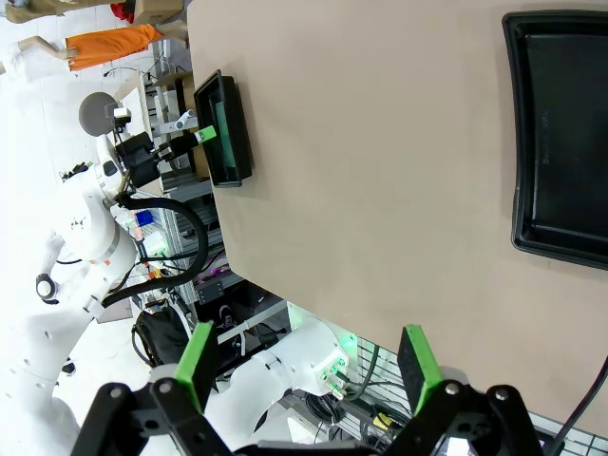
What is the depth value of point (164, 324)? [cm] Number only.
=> 167.0
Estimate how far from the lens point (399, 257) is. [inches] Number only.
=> 15.2
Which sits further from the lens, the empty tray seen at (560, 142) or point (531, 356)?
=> point (531, 356)
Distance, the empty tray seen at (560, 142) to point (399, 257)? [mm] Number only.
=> 224
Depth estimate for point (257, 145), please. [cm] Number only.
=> 52.4
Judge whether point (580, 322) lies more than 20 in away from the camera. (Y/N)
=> N
